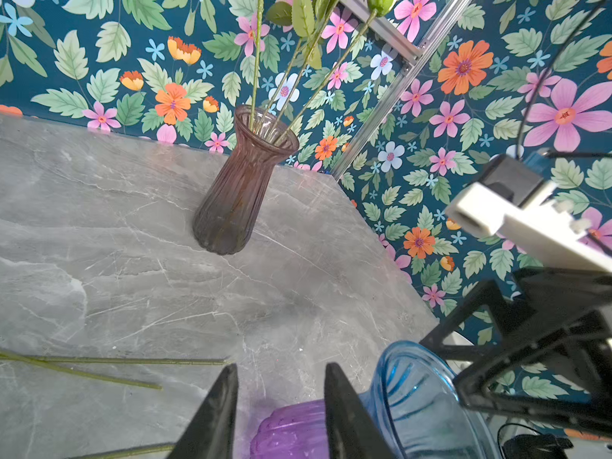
Determine whether the point at <413, 34> is located at a distance greater than 34 centimetres from the camera. Format: JSON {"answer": true}
What distance is the point at <267, 272> from the camera at in centimetres? A rough figure will do. Format: JSON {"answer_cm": 48}
Could you estimate how far the point at <214, 404> is from the camera in centimetres? A rough figure will do. Format: JSON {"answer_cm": 7}
Could you estimate how far the point at <210, 425> is from the camera in centimetres? A rough figure will do. Format: JSON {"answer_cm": 6}
Work out how far the point at <30, 326> is from the camera's viewpoint. (Unit: centimetres) A rough figure will do. Format: JSON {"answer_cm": 24}
Which one is closer up, the point at <119, 330> or the point at <354, 57>? Format: JSON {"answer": "point at <119, 330>"}
how far the point at <119, 330> from the point at <214, 404>
(Unit: centimetres) A rough figure will do. Format: JSON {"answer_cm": 30}
